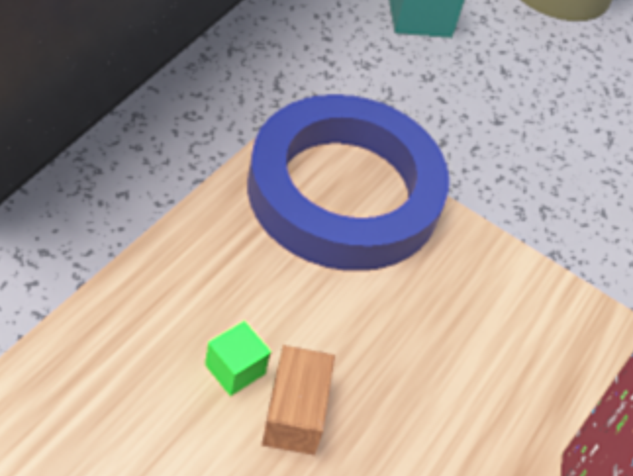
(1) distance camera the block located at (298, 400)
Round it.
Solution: around 49 centimeters
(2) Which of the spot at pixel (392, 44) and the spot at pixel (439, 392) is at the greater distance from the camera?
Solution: the spot at pixel (392, 44)
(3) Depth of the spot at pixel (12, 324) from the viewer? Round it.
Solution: around 53 centimeters
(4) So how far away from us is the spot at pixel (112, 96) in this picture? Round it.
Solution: around 61 centimeters
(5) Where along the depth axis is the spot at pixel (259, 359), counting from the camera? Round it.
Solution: around 51 centimeters
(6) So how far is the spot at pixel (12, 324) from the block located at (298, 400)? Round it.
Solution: around 15 centimeters
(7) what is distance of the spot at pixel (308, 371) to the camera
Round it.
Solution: around 50 centimeters
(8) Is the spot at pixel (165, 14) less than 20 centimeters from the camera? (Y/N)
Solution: N
